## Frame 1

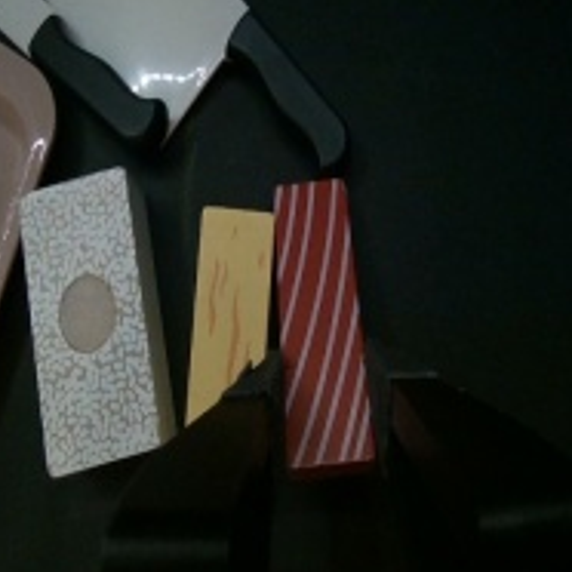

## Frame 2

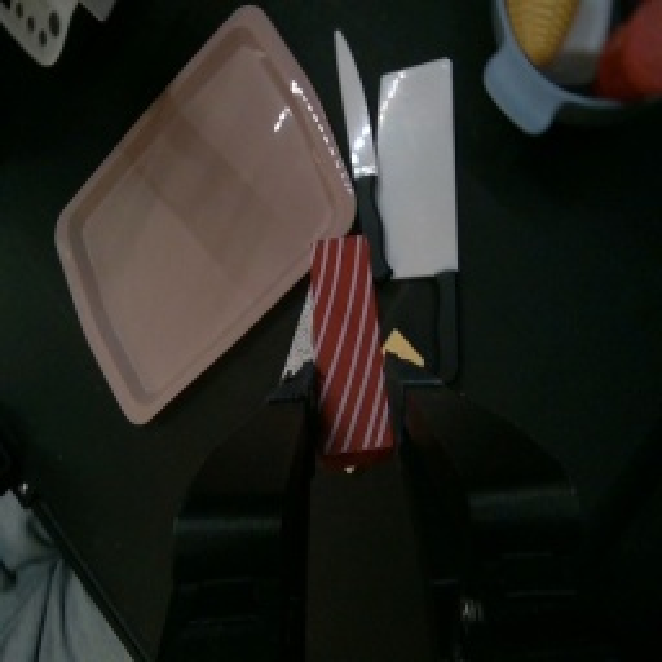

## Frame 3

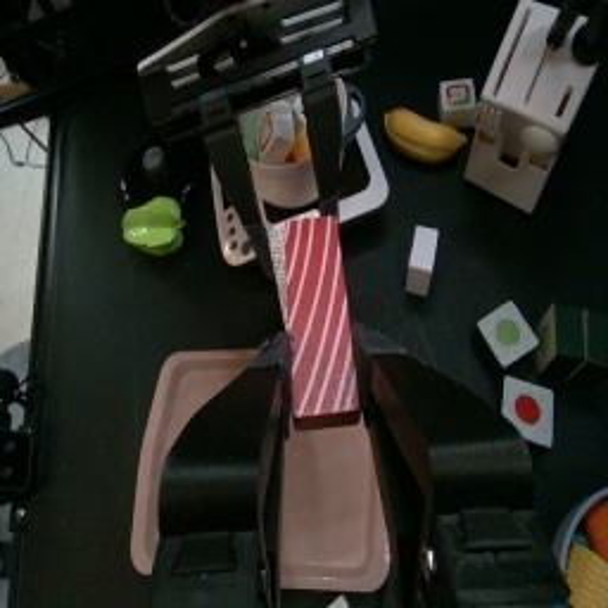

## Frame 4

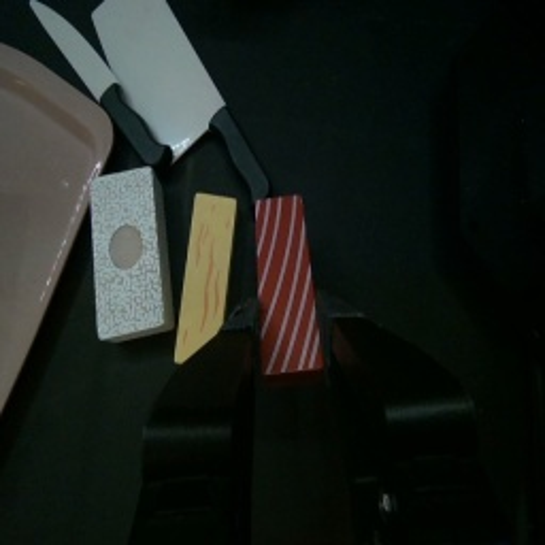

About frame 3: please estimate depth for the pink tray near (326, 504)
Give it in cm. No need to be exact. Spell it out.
Thirty-one centimetres.
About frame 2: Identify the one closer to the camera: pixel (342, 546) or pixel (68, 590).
Pixel (342, 546).
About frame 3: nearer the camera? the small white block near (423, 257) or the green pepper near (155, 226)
The small white block.
